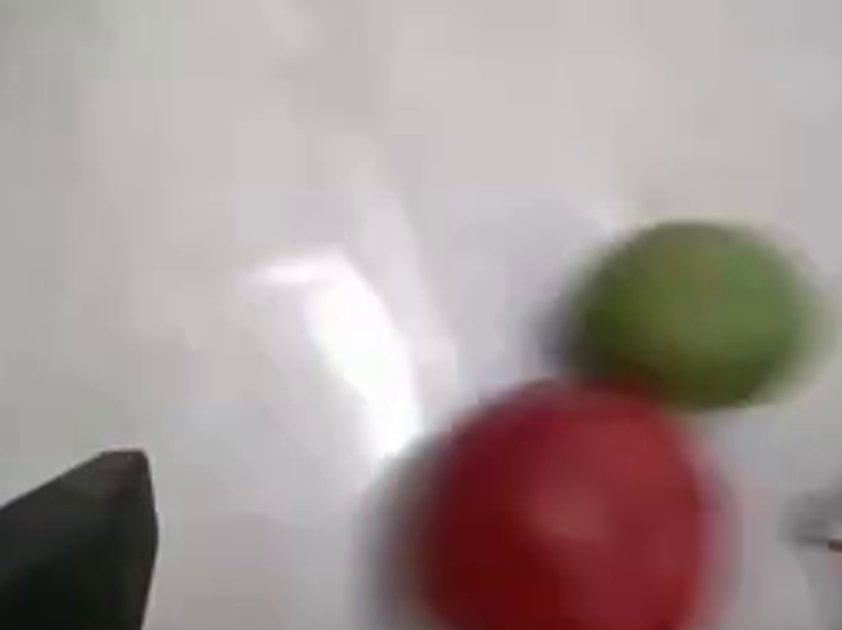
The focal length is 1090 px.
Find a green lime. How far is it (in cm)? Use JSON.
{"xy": [692, 311], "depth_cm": 23.9}
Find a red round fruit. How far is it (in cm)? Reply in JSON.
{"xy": [564, 540], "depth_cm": 20.5}
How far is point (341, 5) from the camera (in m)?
0.287
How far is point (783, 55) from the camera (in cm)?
30.4
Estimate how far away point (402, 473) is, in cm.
26.0
